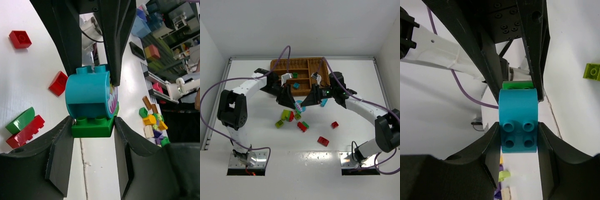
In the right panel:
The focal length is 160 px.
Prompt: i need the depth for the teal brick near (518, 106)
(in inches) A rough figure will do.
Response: It's roughly 5 in from the lens.

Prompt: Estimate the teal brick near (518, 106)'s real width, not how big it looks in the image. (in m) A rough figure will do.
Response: It measures about 0.03 m.

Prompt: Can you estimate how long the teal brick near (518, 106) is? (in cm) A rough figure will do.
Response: Somewhere around 5 cm.

